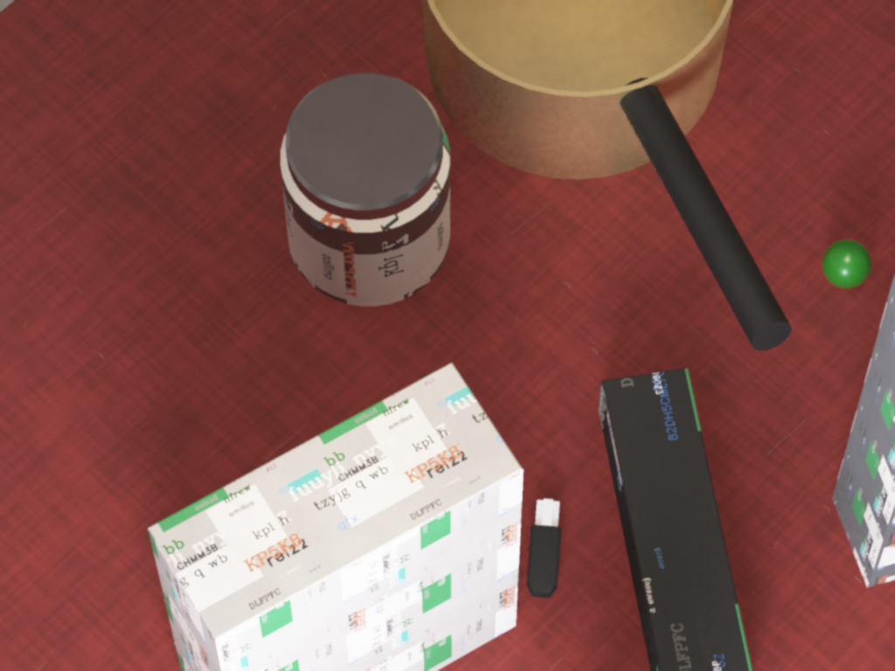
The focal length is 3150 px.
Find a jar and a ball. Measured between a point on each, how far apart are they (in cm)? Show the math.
Jar: at (366, 189), depth ≈ 160.2 cm
Ball: at (846, 263), depth ≈ 168.0 cm
Gap across the image ≈ 25.6 cm
Depth gap = 168.0 − 160.2 = 7.8 cm
Straight-line distance = √(gap across the image² + depth gap²) = √(25.6² + 7.8²) = 26.8 cm
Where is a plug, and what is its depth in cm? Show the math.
Location: (544, 550)
Edges: (540, 596), (548, 499)
Size in pixels = √((548 − 540)² + (596 − 499)²) = 97 px
Actual size ≈ 5.3 cm
Depth = focal length × actual size ÷ size in pixels = 3150 × 5.3 ÷ 97 = 172.1 cm
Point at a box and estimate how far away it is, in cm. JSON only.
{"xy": [354, 545], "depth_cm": 141.7}
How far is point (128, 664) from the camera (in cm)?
161.0
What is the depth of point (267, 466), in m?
1.434
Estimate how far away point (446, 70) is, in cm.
169.9
